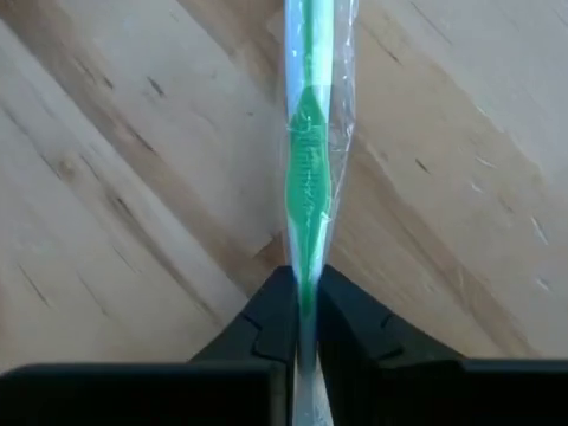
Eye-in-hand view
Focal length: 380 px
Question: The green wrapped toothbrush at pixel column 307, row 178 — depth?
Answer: approximately 10.2 centimetres

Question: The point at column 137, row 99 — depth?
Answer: approximately 11.4 centimetres

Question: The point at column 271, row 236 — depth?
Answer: approximately 11.2 centimetres

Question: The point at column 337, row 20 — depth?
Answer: approximately 11.3 centimetres

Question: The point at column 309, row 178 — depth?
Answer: approximately 10.2 centimetres

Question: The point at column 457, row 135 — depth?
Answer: approximately 11.2 centimetres

